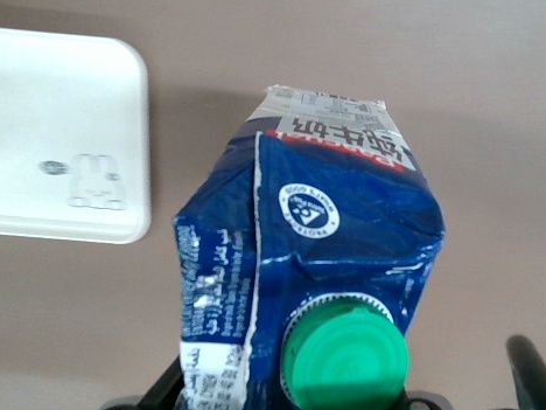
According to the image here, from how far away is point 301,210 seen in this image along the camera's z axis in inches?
5.21

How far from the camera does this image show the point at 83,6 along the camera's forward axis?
17.67 inches

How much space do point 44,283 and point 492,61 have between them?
561 millimetres

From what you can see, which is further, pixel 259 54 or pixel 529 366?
pixel 259 54

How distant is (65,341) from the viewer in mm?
591

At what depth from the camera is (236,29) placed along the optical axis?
443 millimetres

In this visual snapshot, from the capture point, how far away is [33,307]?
57.6cm

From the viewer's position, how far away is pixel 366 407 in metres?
0.12

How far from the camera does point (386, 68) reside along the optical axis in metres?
0.44

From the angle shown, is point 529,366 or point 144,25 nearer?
point 529,366

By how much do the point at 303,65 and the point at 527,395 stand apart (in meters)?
0.37

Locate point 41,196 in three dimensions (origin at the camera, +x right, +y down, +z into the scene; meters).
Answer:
(-0.253, -0.009, 0.517)

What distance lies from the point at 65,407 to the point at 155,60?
18.73 inches

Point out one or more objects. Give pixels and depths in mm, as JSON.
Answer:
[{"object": "milk", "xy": [310, 221], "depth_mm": 130}, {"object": "tray", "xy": [42, 139], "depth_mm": 494}]

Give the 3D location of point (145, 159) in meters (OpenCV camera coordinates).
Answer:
(-0.134, -0.049, 0.492)

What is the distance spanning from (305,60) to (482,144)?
207 mm

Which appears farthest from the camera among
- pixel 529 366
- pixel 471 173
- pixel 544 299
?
pixel 544 299

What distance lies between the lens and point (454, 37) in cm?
42.7
